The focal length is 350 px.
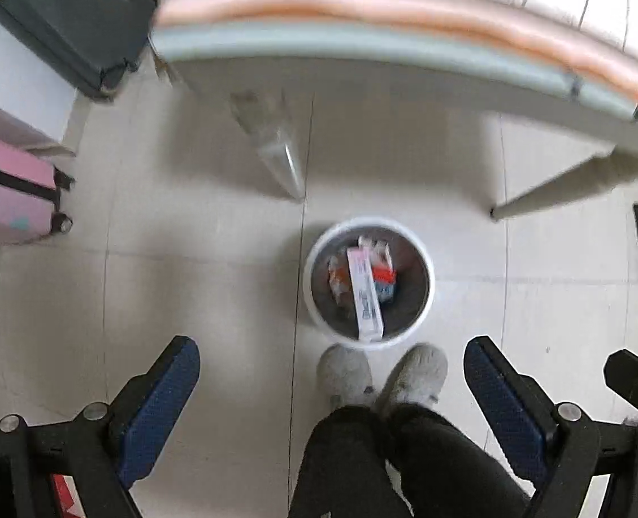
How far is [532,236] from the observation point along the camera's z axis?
0.886 metres

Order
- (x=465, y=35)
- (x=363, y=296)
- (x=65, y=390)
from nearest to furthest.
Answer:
1. (x=465, y=35)
2. (x=363, y=296)
3. (x=65, y=390)

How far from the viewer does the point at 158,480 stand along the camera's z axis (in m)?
0.791

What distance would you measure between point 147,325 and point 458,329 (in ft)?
2.687

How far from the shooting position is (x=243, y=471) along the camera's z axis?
0.811m

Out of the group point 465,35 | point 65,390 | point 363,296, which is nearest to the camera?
point 465,35

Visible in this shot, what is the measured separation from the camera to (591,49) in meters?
0.188

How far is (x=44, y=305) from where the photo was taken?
83.1 cm

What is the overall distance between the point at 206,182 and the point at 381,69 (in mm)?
751

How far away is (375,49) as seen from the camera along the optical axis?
0.628ft

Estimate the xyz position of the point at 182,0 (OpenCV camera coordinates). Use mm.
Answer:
(-93, -171, 173)

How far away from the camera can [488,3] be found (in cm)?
18.2

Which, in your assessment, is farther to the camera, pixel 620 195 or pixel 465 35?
pixel 620 195

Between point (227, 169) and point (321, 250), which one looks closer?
point (321, 250)

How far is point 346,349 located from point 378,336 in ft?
0.695

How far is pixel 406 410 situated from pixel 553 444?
2.521 feet

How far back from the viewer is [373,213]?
875mm

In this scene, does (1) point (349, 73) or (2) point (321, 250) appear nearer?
(1) point (349, 73)

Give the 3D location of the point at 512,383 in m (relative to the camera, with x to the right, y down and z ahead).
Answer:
(0.058, 0.039, 0.090)

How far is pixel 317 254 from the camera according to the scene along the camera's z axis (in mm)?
662

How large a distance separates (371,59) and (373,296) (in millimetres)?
494

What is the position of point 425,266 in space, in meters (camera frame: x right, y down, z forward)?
(0.192, 0.014, 0.616)

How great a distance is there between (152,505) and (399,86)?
1187 millimetres
